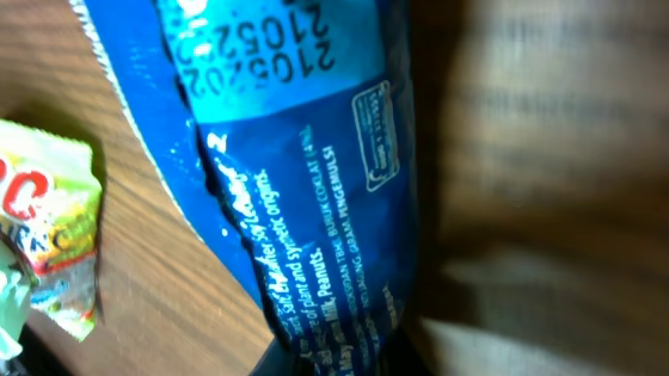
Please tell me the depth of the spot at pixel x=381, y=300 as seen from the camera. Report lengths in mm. 66
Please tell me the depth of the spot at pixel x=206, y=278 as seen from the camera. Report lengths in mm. 157
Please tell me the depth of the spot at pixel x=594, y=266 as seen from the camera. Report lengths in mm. 68
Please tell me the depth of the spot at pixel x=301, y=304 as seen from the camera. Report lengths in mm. 62
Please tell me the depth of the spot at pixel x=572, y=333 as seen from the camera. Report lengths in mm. 75
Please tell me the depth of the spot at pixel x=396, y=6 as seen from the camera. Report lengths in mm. 50
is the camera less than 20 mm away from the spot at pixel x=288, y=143 no
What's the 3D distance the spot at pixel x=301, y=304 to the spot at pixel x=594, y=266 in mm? 52
